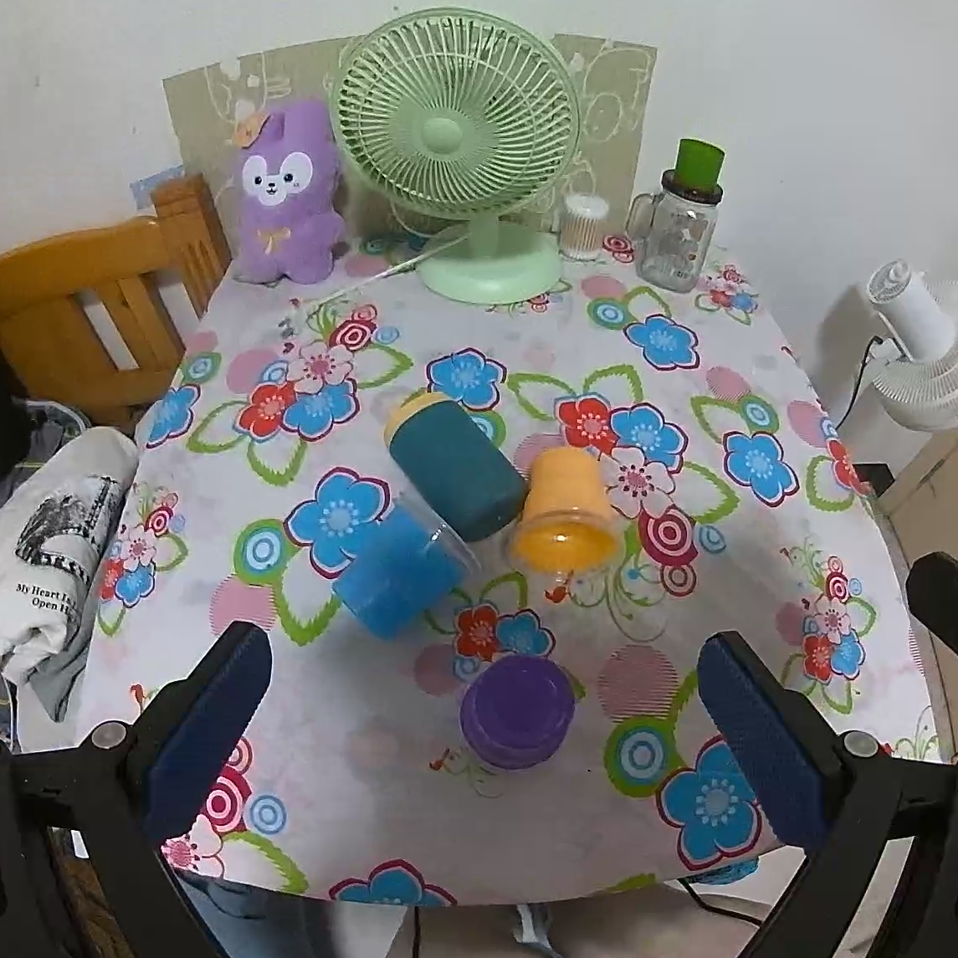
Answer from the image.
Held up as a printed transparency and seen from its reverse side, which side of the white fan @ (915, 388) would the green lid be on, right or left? Right.
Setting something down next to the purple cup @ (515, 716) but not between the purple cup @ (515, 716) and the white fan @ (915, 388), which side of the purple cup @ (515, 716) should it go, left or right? Left.
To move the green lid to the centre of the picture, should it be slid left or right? Left.
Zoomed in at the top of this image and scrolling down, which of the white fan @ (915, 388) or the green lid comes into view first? The green lid.
